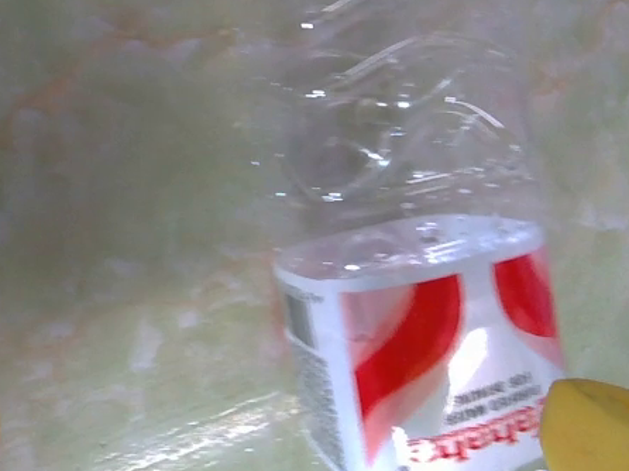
> how far away is the point at (426, 294) from the camera in this shot
Options: 21cm | 12cm
12cm
> distance from camera to the point at (313, 112)?
Options: 35cm | 17cm | 8cm
17cm
> How far does the camera sit from the point at (116, 333)?
Options: 27cm | 15cm
15cm
> Taking 20cm as the threshold, is the point at (332, 103) beyond it from the camera?
Options: No | Yes
No
> For this image, determine the depth of the point at (208, 312).
Options: 9cm | 16cm | 28cm | 5cm
16cm
> Please give distance of the point at (426, 294) from the point at (116, 333).
Options: 13cm | 27cm | 19cm | 9cm
9cm
